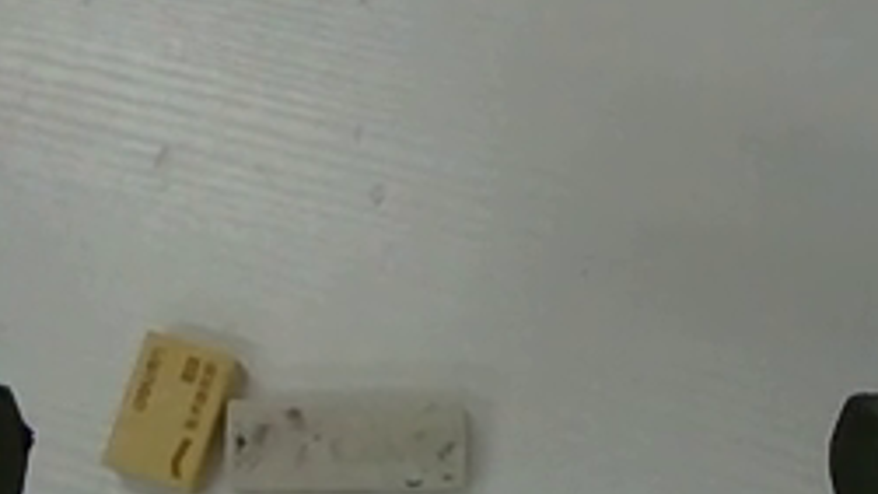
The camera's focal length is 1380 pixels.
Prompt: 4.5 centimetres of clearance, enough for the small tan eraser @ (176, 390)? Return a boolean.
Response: True

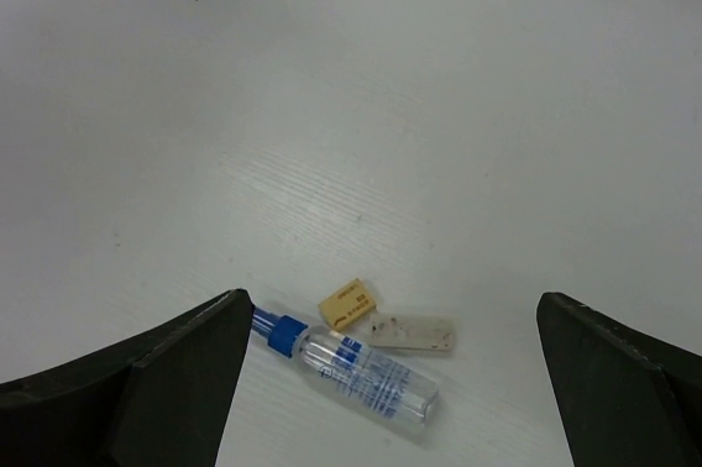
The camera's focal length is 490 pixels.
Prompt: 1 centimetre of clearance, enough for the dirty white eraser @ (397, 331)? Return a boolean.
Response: False

